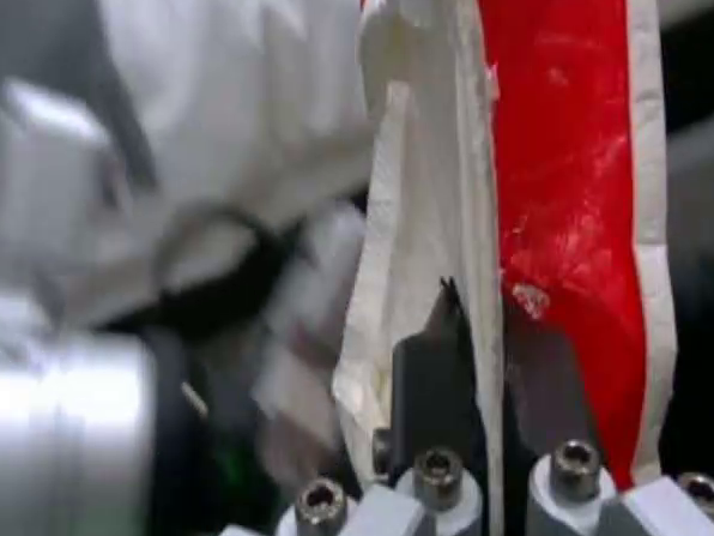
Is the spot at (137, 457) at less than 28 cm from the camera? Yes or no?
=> Yes
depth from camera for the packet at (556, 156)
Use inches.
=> Estimated at 6.1 in.
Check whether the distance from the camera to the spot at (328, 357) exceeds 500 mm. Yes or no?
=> No
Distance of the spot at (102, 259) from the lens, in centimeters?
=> The spot at (102, 259) sits about 60.4 cm away.
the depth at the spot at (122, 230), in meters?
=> 0.595 m or so.
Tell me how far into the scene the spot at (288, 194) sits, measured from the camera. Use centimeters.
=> 65.3 cm.
